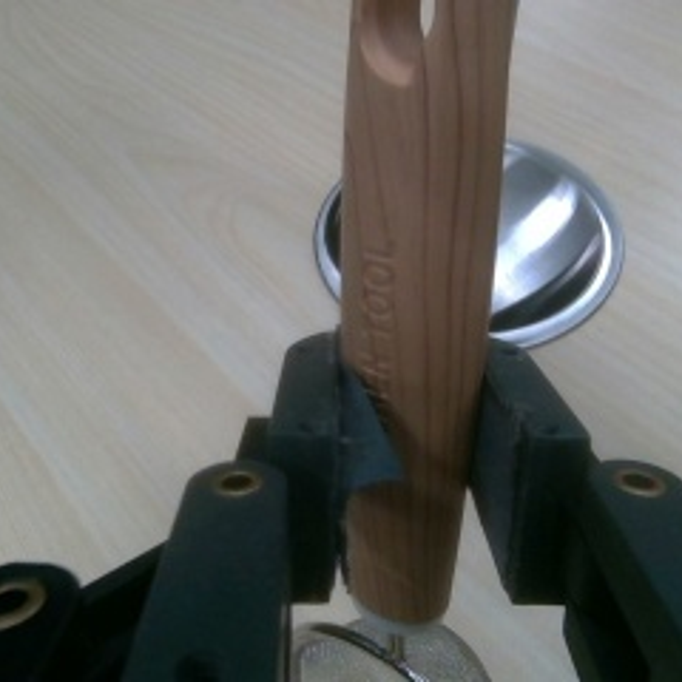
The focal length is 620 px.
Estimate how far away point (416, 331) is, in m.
0.08
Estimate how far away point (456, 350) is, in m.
0.09
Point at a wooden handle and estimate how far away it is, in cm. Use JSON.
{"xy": [424, 109], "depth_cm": 7.5}
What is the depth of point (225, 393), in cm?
26.7
